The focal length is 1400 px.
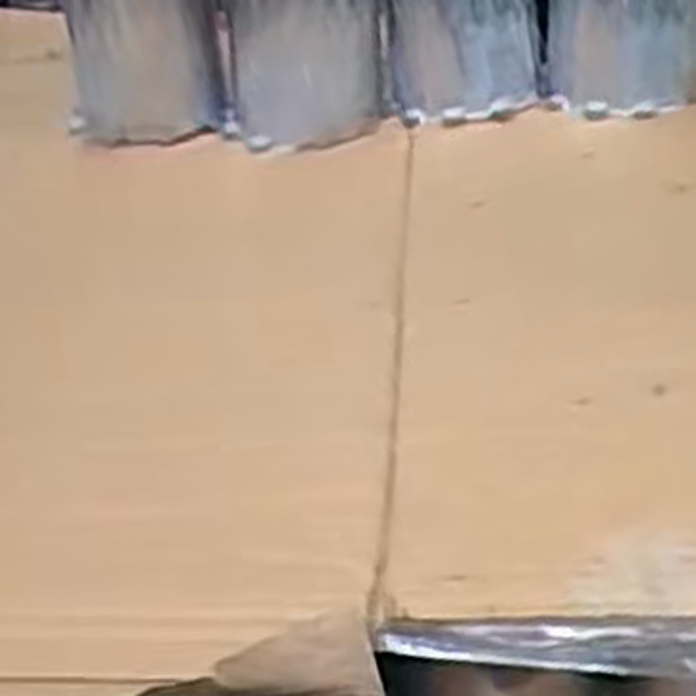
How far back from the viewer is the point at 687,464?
0.553 metres

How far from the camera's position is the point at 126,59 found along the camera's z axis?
82.7 cm

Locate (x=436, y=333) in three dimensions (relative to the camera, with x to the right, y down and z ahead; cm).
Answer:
(4.1, -0.6, 65.5)

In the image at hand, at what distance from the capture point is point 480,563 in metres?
0.511

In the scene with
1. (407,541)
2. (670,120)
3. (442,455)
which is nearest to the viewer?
(407,541)

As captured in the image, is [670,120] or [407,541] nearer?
[407,541]

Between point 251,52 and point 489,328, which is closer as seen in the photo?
point 489,328

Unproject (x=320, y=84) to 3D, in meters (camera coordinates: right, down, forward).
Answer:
(-0.018, -0.170, 0.921)

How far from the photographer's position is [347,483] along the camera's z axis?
22.22 inches

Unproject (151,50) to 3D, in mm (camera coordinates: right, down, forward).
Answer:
(-113, -170, 818)

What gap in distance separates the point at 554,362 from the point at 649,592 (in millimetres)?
153

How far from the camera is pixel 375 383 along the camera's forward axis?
0.619 meters

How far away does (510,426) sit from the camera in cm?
59.1

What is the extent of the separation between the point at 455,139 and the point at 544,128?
5.2 centimetres

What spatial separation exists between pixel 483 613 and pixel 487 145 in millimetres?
379

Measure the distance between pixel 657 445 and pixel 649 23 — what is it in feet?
1.056

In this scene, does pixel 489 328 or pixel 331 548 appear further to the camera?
pixel 489 328

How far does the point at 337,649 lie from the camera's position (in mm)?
441

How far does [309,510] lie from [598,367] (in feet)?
0.491

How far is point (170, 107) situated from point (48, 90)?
5.31 inches

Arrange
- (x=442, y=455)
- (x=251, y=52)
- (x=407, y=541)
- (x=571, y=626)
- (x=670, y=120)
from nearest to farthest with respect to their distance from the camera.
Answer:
(x=571, y=626)
(x=407, y=541)
(x=442, y=455)
(x=670, y=120)
(x=251, y=52)

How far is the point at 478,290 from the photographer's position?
67.8cm

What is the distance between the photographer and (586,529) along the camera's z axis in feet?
1.720
